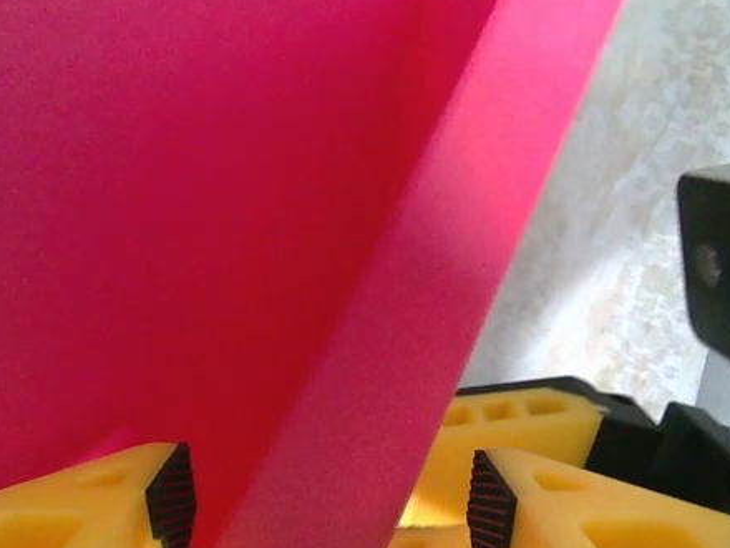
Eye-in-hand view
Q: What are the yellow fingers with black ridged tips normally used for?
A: Gripping and picking up objects
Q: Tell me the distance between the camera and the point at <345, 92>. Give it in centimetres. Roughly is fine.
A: Roughly 12 centimetres.
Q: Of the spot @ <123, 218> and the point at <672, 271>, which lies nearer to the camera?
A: The spot @ <123, 218>.
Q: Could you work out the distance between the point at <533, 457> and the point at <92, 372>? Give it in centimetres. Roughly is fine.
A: Roughly 6 centimetres.
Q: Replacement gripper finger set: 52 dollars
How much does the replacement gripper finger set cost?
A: The replacement gripper finger set costs 52 dollars.
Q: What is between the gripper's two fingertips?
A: A bright pinkish-red object's edge
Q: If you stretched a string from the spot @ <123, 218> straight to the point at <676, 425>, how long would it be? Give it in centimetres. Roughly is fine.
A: Roughly 14 centimetres.
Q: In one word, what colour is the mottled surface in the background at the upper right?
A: Grey
